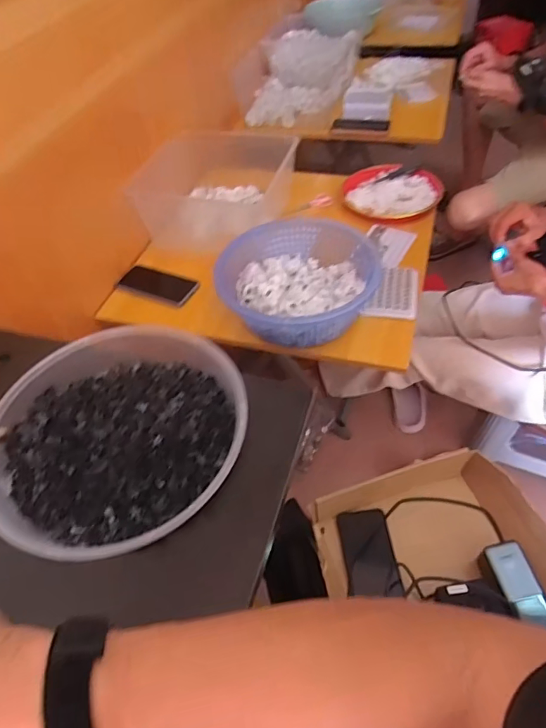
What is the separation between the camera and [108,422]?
43.5 centimetres

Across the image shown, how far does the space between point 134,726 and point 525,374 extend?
895 millimetres

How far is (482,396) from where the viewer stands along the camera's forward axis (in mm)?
1015

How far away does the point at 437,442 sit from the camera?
1277 mm

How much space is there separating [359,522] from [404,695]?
1.889 feet

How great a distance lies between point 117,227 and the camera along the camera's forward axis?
1002 millimetres

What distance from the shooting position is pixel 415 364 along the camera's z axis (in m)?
1.059

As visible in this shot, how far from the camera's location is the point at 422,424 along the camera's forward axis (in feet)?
4.261

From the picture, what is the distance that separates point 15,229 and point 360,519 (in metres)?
0.713

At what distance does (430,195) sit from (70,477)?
0.987 meters

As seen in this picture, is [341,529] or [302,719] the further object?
[341,529]

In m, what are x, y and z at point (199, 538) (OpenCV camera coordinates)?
(-0.060, 0.143, 0.400)

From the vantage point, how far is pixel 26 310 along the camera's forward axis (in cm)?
78.0

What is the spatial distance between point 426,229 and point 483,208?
40.0 cm

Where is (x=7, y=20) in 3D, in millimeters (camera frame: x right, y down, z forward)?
(-399, -516, 733)

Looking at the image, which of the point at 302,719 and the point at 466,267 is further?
the point at 466,267

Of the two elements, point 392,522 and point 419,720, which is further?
point 392,522

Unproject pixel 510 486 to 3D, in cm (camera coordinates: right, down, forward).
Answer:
(36.2, 18.7, 74.4)

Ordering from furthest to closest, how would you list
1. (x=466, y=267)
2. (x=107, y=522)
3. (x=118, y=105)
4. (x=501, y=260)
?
(x=466, y=267)
(x=118, y=105)
(x=501, y=260)
(x=107, y=522)

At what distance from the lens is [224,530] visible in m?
0.401

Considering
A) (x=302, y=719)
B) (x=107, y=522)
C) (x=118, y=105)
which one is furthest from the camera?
(x=118, y=105)

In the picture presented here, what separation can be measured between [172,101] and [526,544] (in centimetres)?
114.0

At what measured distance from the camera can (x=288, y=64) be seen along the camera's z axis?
1574 millimetres
